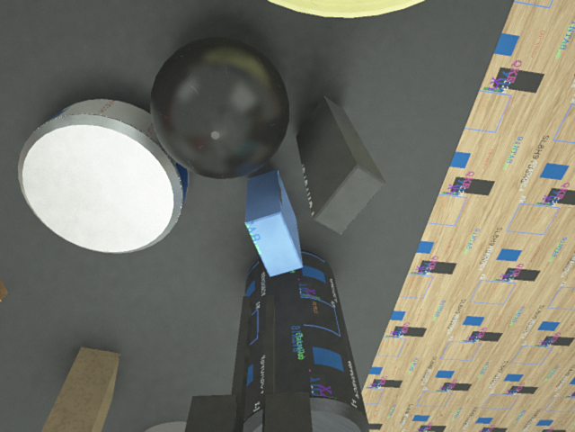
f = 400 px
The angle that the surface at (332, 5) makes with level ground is 45°.
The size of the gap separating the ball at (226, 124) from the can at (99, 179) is 6 mm.
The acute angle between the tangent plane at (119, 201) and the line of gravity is 90°.
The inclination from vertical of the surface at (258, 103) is 51°.
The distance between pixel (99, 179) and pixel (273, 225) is 95 mm.
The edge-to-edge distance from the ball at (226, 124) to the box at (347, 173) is 14 mm.
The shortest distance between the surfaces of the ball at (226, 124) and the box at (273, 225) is 20 mm.
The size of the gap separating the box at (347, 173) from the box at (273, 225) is 24 mm.
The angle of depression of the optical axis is 58°.
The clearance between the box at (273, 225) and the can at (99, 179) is 36 mm.
